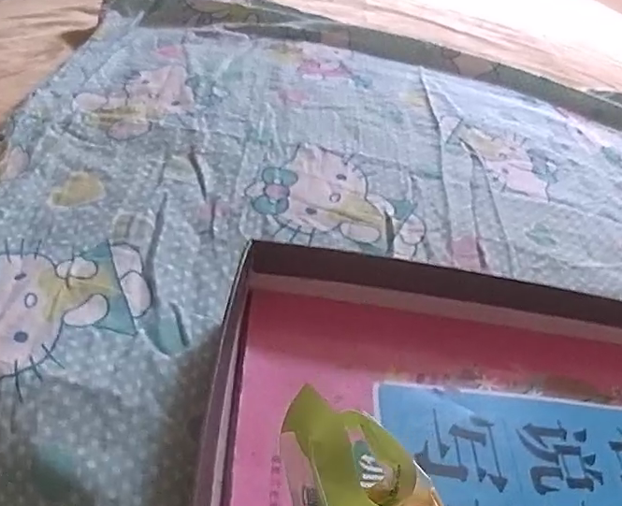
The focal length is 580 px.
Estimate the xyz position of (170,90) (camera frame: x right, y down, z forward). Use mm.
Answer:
(-113, -133, 443)

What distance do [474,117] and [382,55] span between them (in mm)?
133

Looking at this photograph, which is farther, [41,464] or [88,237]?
[88,237]

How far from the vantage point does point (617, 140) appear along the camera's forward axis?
576 millimetres

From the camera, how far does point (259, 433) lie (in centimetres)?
21.4

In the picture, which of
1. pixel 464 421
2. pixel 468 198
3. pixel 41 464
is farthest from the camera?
pixel 468 198

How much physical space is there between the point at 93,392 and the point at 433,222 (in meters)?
0.235

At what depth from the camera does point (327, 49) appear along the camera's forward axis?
566 mm

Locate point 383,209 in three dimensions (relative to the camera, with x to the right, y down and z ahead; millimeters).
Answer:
(45, -27, 362)

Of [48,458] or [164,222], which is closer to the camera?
[48,458]

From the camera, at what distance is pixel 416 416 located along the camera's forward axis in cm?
23.4

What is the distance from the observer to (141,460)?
0.645ft

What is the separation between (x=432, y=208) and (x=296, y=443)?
277 millimetres

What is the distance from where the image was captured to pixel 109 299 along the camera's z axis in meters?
0.261

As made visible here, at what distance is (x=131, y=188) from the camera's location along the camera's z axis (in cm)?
33.4

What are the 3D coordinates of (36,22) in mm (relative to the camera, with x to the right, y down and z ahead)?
(-291, -254, 528)

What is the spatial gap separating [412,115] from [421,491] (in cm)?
41.3

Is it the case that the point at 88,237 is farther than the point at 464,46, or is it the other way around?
the point at 464,46

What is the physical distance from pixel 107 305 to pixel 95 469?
0.287ft

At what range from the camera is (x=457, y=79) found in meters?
0.574

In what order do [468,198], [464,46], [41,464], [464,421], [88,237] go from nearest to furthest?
[41,464] < [464,421] < [88,237] < [468,198] < [464,46]

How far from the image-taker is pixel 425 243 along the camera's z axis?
34.4 cm

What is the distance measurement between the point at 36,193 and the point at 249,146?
0.476ft
